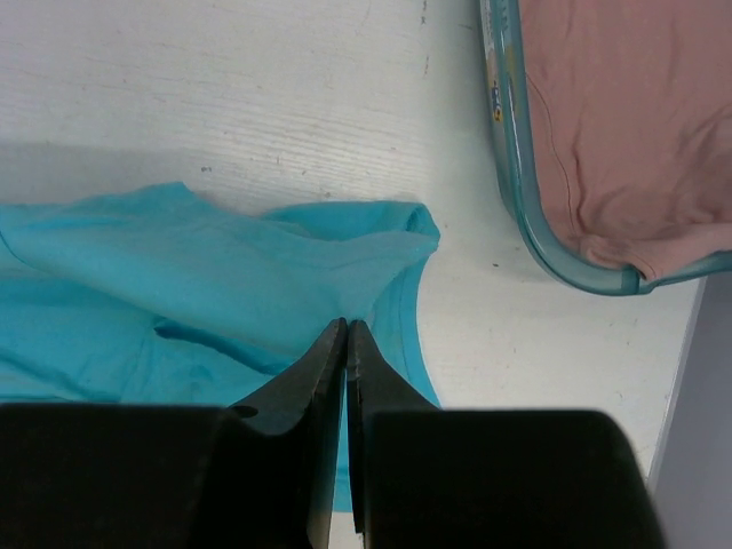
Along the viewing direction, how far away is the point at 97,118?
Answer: 11.2 inches.
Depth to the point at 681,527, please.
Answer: 17.0 inches.
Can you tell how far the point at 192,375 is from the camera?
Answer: 12.4 inches.
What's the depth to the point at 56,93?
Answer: 10.9 inches.
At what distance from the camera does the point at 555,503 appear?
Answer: 1.2 inches.
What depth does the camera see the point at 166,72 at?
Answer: 11.3 inches.
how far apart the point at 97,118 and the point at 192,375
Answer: 7.1 inches.
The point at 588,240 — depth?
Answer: 11.0 inches.
